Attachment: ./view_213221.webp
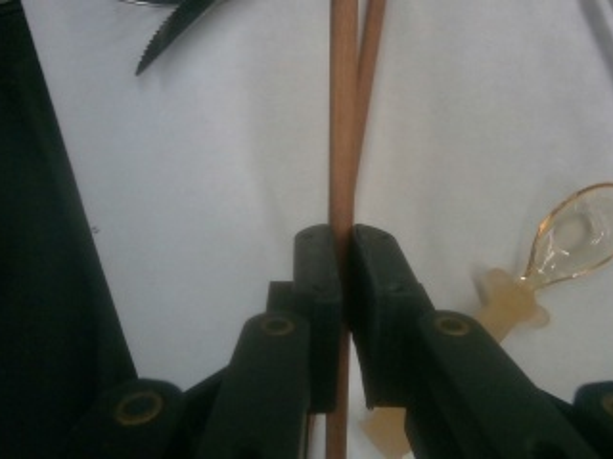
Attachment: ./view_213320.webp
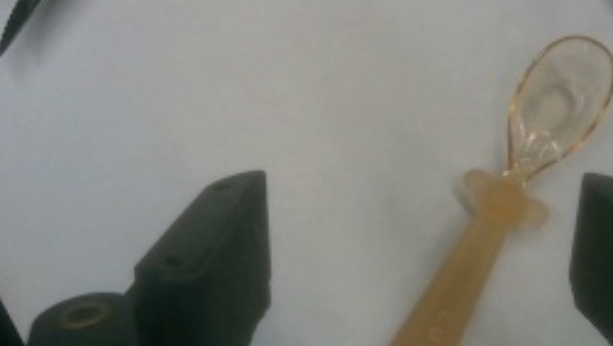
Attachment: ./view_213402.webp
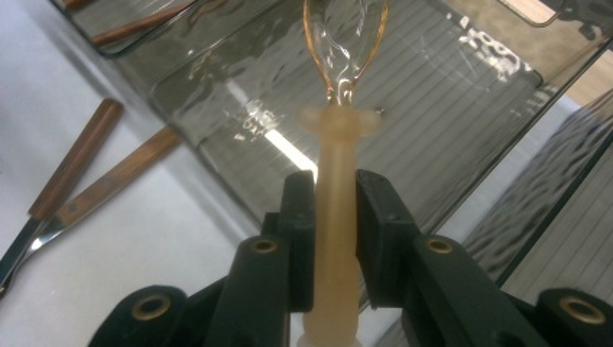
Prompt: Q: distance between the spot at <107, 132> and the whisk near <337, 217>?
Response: 22.5 cm

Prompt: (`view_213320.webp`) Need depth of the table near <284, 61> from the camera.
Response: 18.2 cm

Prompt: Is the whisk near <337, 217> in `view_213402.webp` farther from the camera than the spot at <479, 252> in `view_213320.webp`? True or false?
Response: false

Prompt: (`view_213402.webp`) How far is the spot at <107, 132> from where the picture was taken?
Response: 23.5 cm

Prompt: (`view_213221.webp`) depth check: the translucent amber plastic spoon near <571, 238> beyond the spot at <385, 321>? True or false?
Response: true

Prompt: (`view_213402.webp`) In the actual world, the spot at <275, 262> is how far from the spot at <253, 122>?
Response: 19.5 cm

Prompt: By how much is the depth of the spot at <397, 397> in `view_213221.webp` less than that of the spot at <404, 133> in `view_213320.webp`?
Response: 9.7 cm

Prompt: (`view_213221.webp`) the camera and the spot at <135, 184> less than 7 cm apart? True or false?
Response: false

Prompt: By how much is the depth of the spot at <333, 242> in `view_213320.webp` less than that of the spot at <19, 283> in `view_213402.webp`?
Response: 3.9 cm

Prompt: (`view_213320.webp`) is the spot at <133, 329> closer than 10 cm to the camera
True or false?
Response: true

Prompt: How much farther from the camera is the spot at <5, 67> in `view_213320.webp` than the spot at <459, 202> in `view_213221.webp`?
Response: 3.1 cm

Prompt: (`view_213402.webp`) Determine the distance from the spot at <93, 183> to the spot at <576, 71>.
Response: 36.9 cm

